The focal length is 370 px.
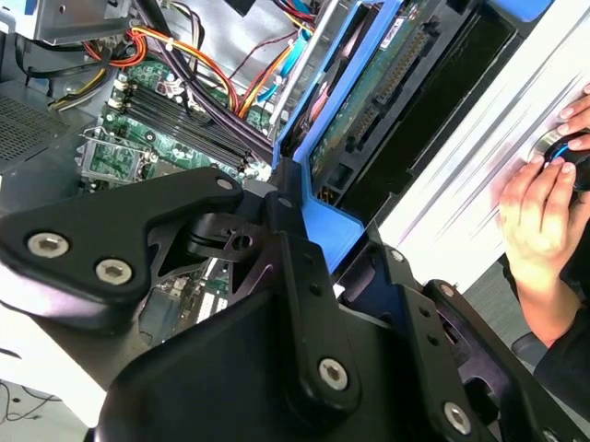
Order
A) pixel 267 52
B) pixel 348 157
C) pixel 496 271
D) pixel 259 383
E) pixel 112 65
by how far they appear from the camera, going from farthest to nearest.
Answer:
pixel 496 271, pixel 267 52, pixel 112 65, pixel 348 157, pixel 259 383

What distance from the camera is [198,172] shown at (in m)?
0.11

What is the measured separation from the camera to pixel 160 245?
3.58 inches

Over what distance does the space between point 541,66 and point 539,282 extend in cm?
27.6

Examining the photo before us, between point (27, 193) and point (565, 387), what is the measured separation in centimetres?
74.3

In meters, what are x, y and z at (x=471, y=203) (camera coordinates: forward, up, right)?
(0.455, 0.019, 0.223)

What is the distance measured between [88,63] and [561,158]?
0.49 metres

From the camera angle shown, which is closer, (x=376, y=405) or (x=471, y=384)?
(x=376, y=405)

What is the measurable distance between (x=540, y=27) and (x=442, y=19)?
0.34m

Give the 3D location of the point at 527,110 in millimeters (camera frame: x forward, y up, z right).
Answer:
(396, 119, 257)

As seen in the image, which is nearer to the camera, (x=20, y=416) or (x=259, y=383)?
(x=259, y=383)

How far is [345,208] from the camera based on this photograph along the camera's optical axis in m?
0.14

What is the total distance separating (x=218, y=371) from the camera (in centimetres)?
6.2

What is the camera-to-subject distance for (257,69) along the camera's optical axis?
37.4cm

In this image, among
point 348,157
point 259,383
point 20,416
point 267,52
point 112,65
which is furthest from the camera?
point 20,416

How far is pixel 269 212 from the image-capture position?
11.1 centimetres

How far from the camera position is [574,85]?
1.253 ft

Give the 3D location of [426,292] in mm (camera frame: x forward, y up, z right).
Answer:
(119, -24, 43)

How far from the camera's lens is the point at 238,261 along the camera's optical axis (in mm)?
109

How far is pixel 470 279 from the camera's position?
0.52 m

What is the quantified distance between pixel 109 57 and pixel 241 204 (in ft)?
0.93

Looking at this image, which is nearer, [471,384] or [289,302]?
[289,302]

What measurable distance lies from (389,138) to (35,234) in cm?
10.8
